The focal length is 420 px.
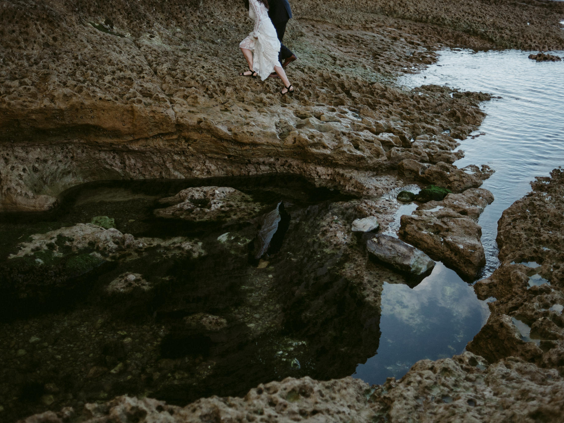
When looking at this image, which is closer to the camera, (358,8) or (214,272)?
(214,272)

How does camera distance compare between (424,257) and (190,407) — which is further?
(424,257)

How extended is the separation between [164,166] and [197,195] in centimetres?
91

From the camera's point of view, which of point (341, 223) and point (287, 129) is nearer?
point (341, 223)

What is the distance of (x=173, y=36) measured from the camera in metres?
6.72

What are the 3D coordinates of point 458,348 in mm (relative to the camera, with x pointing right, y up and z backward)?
(1424, -1106, -3371)

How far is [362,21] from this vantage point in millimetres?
11281

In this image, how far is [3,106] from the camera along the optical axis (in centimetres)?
453

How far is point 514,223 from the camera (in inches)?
177

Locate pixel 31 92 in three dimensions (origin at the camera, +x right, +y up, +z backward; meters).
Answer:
(-2.87, 1.36, -4.70)

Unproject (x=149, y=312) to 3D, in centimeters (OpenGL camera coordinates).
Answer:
(-113, -86, -353)

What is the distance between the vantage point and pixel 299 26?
938cm

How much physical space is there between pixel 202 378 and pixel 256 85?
455cm

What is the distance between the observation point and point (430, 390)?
2371 mm

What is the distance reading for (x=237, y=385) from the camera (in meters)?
2.89

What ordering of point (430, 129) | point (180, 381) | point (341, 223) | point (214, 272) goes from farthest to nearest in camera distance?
1. point (430, 129)
2. point (341, 223)
3. point (214, 272)
4. point (180, 381)

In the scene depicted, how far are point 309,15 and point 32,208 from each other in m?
8.48

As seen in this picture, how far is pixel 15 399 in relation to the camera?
8.87 feet

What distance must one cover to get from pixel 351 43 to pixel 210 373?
8.66m

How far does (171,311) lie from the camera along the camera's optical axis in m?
3.55

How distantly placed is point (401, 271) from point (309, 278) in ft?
3.01

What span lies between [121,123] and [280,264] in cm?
276

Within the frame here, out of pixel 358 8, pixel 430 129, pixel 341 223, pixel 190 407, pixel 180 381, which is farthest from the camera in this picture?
pixel 358 8
